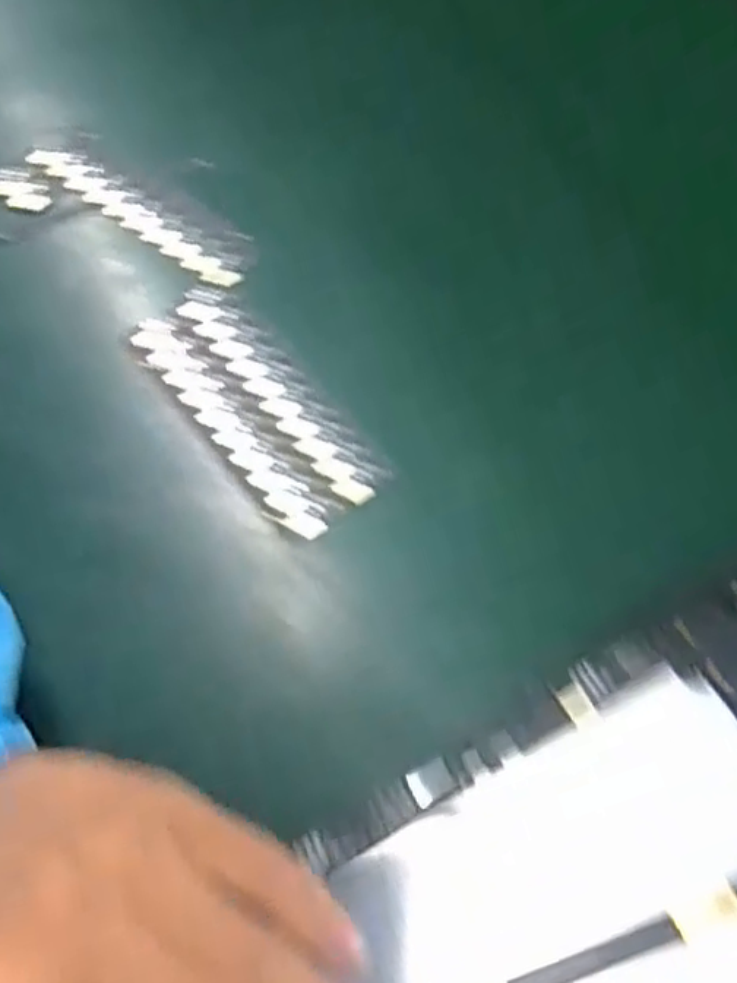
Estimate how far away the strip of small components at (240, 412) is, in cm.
32.7
